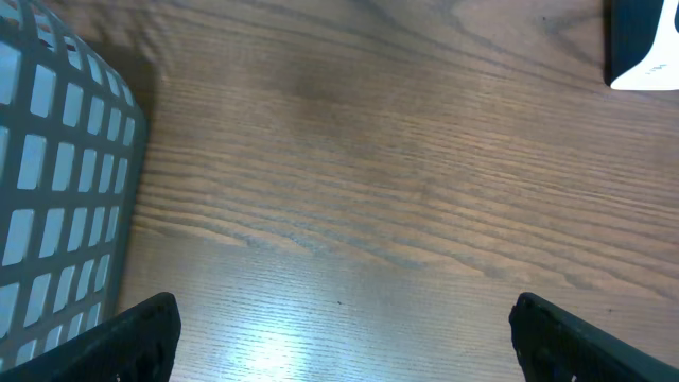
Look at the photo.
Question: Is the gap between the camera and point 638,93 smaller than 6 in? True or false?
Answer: false

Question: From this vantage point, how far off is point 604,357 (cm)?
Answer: 6.2 cm.

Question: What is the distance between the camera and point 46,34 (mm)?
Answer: About 165 mm from the camera.

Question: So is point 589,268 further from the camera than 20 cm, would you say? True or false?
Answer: true

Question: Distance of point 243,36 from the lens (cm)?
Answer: The camera is 32.3 cm from point 243,36.

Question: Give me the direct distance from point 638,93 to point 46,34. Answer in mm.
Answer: About 473 mm apart.

